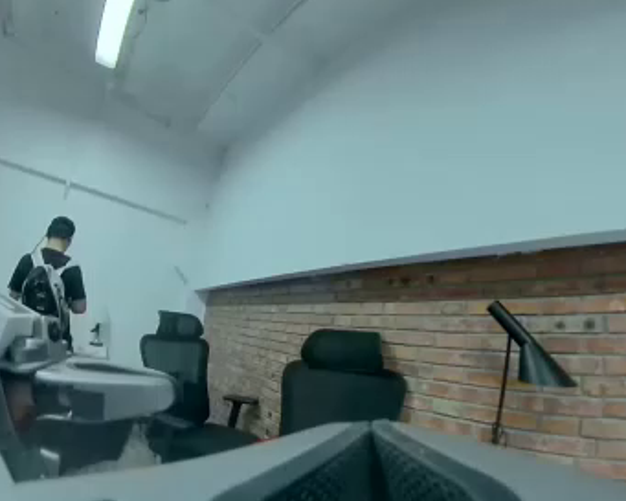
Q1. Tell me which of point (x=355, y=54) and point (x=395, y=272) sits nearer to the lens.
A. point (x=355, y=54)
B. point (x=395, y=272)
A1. B. point (x=395, y=272)

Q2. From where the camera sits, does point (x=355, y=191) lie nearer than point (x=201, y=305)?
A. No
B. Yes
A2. B. Yes

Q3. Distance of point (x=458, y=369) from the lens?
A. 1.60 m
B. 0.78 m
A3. B. 0.78 m

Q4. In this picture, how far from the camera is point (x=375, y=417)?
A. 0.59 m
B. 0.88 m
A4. B. 0.88 m

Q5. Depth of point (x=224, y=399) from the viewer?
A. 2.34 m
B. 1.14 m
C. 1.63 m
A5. C. 1.63 m

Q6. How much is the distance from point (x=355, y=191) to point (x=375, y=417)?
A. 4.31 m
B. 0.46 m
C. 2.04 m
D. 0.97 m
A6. D. 0.97 m

